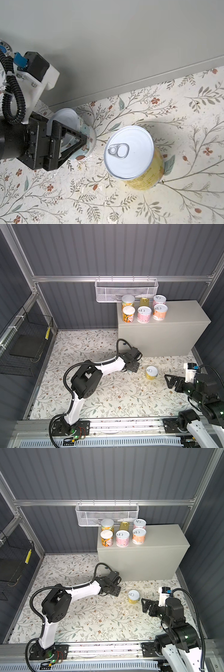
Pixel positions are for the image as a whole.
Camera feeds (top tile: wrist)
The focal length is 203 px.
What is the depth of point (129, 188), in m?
0.323
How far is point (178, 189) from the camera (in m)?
0.290
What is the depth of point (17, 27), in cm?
29.3
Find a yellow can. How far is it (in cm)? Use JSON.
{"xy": [133, 152], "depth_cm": 27.8}
